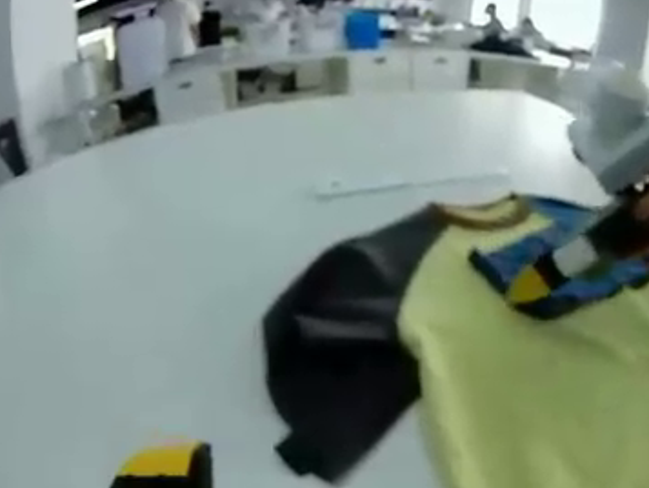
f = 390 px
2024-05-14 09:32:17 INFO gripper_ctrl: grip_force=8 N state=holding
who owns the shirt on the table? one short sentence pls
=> I can't tell who owns the shirt from a photo.
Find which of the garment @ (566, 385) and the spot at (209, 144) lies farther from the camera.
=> spot at (209, 144)
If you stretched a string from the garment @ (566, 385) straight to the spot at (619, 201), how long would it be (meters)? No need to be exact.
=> 0.14
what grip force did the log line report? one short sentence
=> The log reports a grip force of 8 N.
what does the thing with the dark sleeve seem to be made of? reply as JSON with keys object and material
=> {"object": "shirt", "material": "fabric"}
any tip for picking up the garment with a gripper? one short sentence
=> Pinch a fold of the cloth gently and lift slowly so it doesn't snag or slip.
